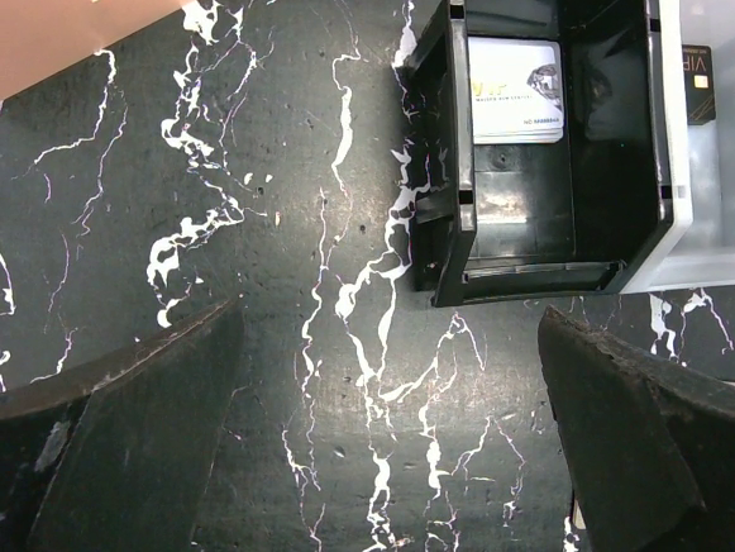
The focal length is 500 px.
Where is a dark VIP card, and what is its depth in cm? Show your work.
Pixel: (698, 74)
Endpoints: (696, 46), (702, 123)
Apparent size = sqrt((702 - 696)**2 + (123 - 46)**2) = 77 px
Physical size ~ 5.4 cm
Distance from the camera = focal length * physical size / apparent size = 500 * 5.4 / 77 = 35.1 cm
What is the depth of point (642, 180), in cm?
26.7
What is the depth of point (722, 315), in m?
0.356
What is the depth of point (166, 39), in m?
0.282
